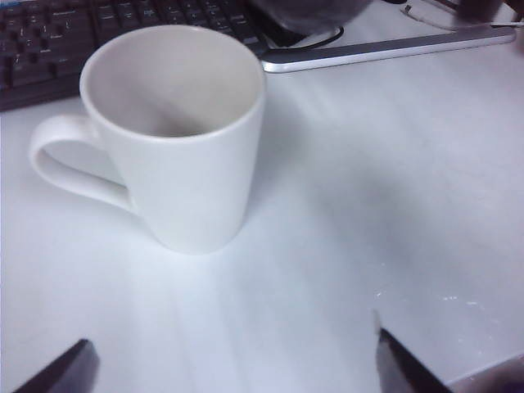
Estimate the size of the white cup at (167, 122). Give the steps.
Real span ≈ 12.1 cm
Endpoints: (121, 207), (217, 33)
Span in the image = sqrt((217 - 121)^2 + (207 - 33)^2) = 199 px
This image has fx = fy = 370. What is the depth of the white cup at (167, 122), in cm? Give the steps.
Distance from the camera = focal length * real span / span in the image = 370 * 12.1 / 199 = 22.5 cm
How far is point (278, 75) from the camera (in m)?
0.370
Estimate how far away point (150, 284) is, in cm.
24.3
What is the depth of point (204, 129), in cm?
24.4
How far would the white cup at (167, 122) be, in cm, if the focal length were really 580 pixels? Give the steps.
Distance from the camera = focal length * real span / span in the image = 580 * 12.1 / 199 = 35.3 cm
